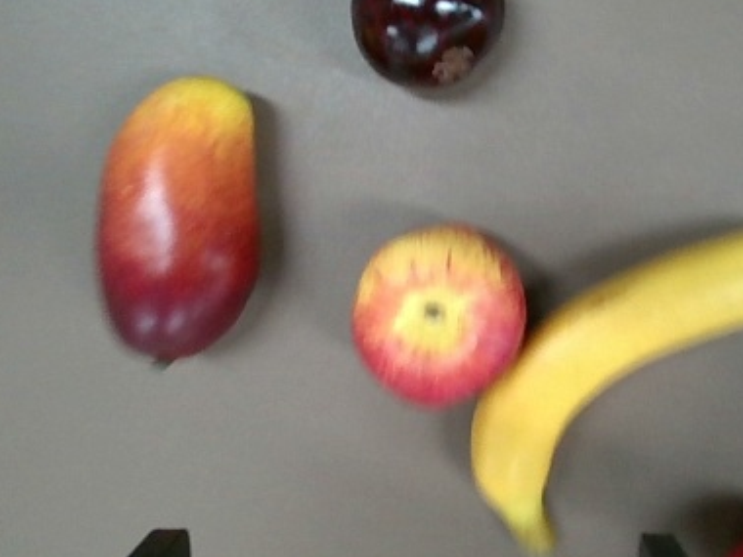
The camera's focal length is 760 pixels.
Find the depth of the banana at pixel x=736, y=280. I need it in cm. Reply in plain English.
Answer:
Relative to the camera, the banana at pixel x=736, y=280 sits at a depth of 30.7cm.
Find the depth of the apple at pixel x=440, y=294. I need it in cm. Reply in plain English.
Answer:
Relative to the camera, the apple at pixel x=440, y=294 sits at a depth of 28.9cm.
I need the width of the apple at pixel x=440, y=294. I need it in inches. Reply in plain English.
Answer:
For the apple at pixel x=440, y=294, the width is 2.8in.
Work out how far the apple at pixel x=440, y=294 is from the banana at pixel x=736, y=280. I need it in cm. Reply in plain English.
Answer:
The direct distance between the apple at pixel x=440, y=294 and the banana at pixel x=736, y=280 works out to 12.1cm.
